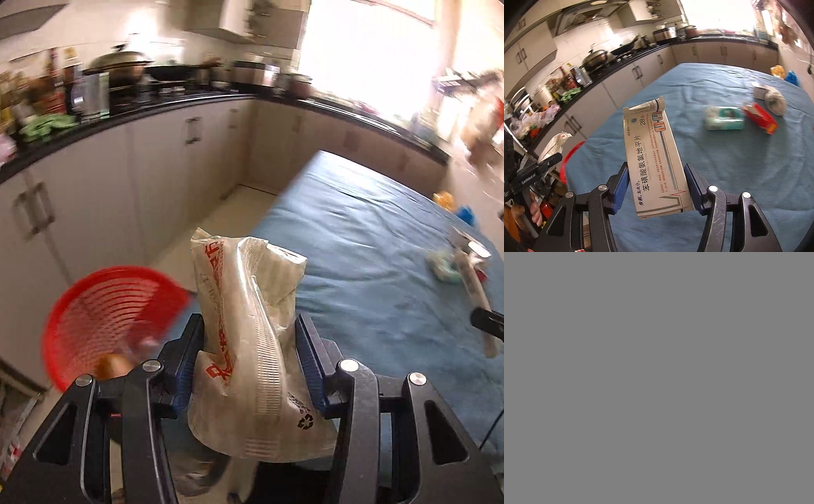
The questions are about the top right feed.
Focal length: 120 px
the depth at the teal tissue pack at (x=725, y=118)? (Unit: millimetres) 203 millimetres.
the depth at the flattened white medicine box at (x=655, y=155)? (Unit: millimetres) 107 millimetres.
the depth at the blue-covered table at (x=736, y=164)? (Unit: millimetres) 153 millimetres.
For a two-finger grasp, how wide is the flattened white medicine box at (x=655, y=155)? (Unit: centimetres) 4.9 centimetres.
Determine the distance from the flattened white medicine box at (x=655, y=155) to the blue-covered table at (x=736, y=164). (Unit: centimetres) 14.1 centimetres.
